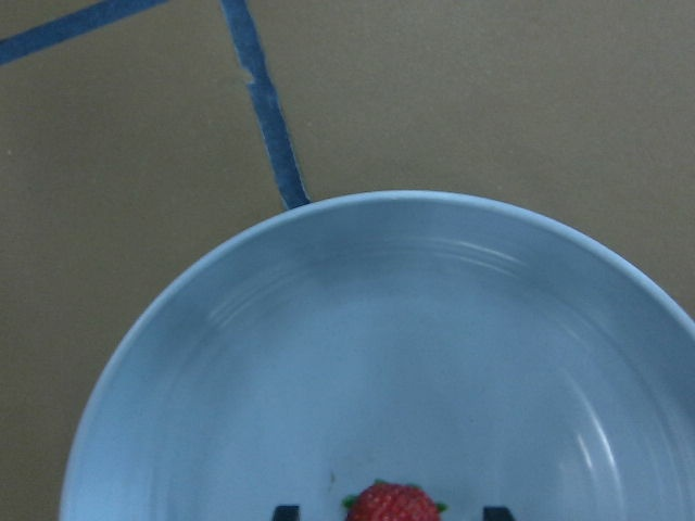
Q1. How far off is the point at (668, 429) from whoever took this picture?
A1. Approximately 0.145m.

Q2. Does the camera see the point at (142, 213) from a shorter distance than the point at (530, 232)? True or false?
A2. False.

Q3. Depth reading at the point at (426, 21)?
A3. Approximately 0.177m.

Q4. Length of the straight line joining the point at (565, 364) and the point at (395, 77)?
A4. Approximately 0.111m.

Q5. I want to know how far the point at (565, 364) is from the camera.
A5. Approximately 0.156m.

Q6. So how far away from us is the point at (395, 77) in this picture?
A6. Approximately 0.176m.

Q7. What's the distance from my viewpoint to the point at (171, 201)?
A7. Approximately 0.179m.

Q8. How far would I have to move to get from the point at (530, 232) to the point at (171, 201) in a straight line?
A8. Approximately 0.121m.

